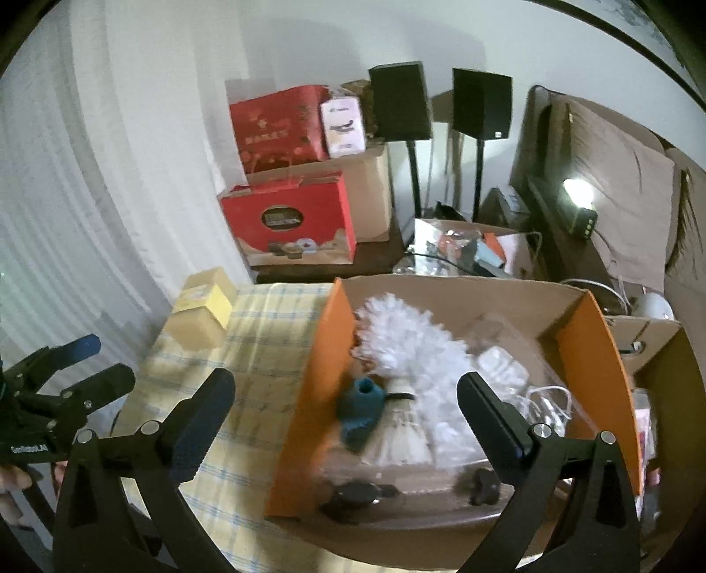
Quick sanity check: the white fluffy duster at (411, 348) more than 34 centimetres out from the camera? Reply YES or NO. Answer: NO
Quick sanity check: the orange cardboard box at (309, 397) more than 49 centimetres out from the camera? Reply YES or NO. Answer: NO
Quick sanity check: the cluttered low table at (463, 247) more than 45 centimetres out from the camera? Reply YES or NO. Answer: YES
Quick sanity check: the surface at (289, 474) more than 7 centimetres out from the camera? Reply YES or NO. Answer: YES
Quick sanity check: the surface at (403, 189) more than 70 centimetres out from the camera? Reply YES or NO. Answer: YES
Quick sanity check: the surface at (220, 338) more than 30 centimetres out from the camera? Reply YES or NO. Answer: YES
